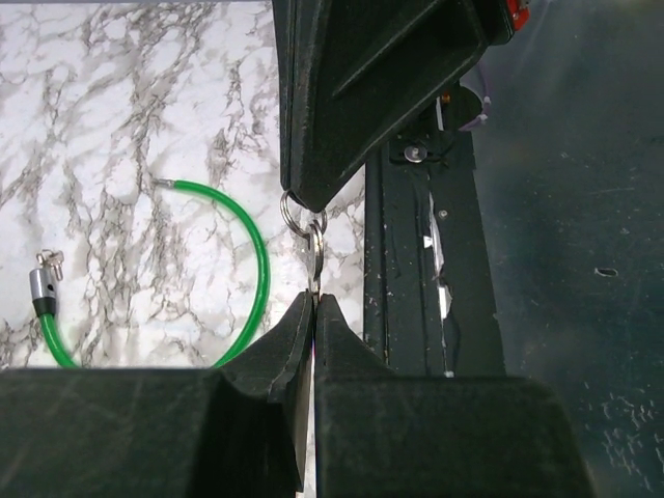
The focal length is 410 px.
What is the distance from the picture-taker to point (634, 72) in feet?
1.99

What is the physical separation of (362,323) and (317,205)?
13.10 inches

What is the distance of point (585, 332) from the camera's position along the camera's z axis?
44.2 centimetres

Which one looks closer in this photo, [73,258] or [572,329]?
[572,329]

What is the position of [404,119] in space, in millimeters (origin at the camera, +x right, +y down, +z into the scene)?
(24, -47, 141)

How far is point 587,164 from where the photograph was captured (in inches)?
21.16

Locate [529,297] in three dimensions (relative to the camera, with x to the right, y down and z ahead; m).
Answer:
(0.223, 0.049, 0.462)

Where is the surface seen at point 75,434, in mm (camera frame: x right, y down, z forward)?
(-19, 13, 30)

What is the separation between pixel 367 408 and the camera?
31 mm

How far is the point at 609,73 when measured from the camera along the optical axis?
0.61 meters

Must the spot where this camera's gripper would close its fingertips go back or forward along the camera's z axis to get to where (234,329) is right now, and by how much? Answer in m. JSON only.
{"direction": "forward", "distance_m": 0.310}

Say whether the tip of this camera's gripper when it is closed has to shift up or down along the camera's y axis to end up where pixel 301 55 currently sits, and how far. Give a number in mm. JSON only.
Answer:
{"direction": "up", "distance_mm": 78}

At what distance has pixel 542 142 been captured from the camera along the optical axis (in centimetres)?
55.6

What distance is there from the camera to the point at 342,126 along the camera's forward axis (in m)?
0.13

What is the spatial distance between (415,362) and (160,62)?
607mm

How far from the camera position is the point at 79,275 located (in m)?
0.49

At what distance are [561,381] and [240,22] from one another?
71.9cm

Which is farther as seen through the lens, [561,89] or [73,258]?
[561,89]

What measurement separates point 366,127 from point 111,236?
0.48 metres

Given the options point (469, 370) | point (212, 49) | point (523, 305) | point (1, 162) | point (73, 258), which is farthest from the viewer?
point (212, 49)

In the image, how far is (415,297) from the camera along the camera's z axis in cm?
46.9

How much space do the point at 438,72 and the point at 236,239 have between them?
0.41 metres

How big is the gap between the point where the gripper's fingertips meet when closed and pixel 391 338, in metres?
0.32

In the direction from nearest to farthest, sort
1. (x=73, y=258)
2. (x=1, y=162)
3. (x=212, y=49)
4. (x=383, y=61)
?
(x=383, y=61)
(x=73, y=258)
(x=1, y=162)
(x=212, y=49)

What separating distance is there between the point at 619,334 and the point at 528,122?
12.07 inches

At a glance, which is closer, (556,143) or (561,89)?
(556,143)

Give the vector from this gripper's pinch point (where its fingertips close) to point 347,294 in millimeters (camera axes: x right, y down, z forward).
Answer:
(21, 28, 323)
